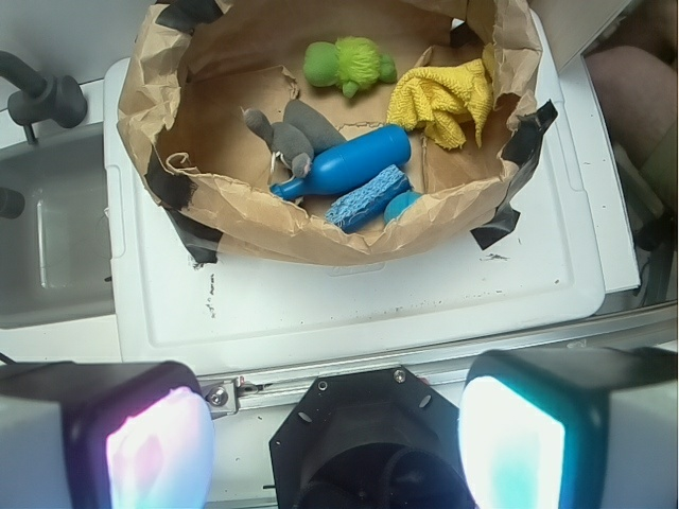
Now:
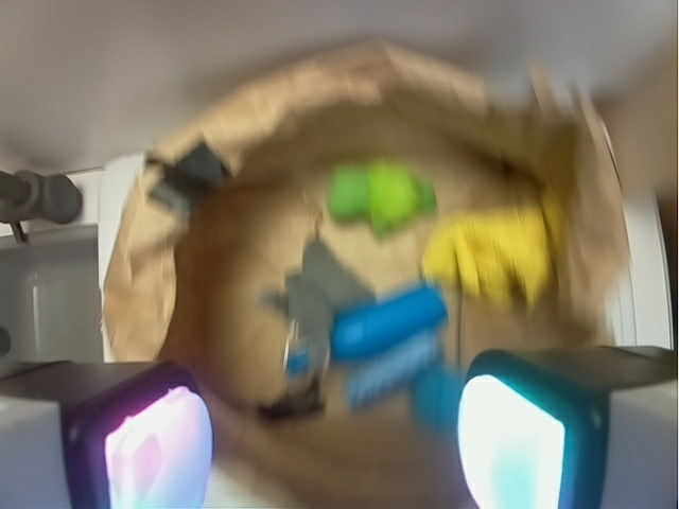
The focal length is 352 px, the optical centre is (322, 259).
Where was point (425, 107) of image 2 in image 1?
out of view
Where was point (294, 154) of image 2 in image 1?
[273, 38]
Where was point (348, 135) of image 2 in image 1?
[318, 18]
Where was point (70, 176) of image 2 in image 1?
[78, 83]
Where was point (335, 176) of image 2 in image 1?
[309, 46]
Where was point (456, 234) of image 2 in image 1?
[413, 83]
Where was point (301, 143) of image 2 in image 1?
[279, 27]
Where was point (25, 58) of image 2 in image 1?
out of view
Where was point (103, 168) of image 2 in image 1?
[105, 77]
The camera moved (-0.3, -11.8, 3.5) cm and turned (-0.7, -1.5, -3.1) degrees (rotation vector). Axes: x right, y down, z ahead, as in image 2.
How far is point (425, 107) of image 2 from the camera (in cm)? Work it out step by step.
Same point in image 1: out of view, so can't triangulate
Depth by eye ≈ 20.2 cm
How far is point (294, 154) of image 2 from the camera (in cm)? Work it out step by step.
Same point in image 1: (273, 38)
Lens distortion: too large to triangulate
Depth by eye ≈ 25.6 cm
